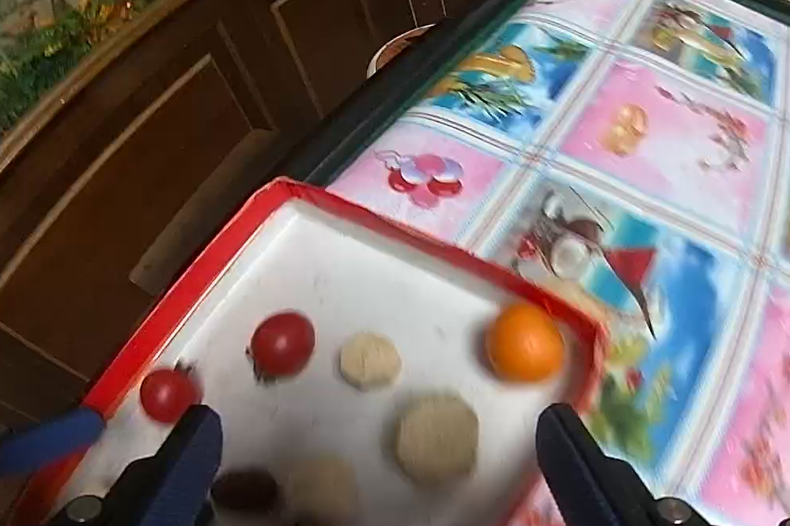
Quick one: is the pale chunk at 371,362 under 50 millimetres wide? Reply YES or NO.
YES
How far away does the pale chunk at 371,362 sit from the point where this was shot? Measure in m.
Roughly 0.208 metres.
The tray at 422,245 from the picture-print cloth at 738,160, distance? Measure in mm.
Around 214 millimetres.
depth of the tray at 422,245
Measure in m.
Approximately 0.229 metres.
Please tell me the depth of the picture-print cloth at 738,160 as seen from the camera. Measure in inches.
The picture-print cloth at 738,160 sits about 9.3 inches away.
